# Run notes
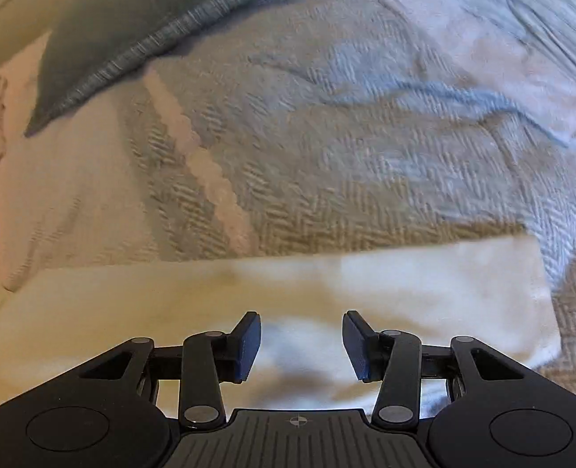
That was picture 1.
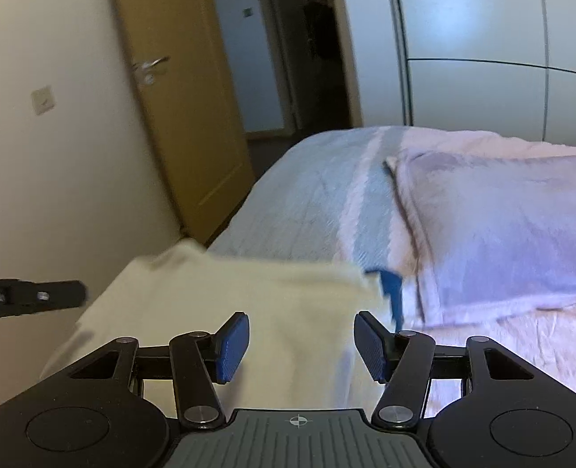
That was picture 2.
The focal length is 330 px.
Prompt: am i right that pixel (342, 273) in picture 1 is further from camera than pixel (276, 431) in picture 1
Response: yes

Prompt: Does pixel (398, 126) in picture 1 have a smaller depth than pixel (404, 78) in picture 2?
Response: yes

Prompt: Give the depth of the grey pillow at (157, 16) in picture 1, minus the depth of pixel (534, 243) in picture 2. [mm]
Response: -68 mm

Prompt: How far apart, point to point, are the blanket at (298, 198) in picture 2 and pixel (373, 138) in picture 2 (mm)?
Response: 402 mm

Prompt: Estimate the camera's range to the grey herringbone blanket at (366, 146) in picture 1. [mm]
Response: 275 mm

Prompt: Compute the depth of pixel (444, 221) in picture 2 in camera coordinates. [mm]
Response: 467 mm

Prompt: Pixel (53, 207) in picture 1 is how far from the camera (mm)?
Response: 309 mm

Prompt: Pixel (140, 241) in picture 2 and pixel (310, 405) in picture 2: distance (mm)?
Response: 1360 mm

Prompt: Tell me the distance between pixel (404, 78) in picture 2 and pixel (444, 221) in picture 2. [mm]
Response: 1353 mm

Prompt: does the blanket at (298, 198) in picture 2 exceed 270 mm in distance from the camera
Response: yes

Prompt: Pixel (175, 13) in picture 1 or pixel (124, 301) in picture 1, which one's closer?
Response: pixel (124, 301) in picture 1

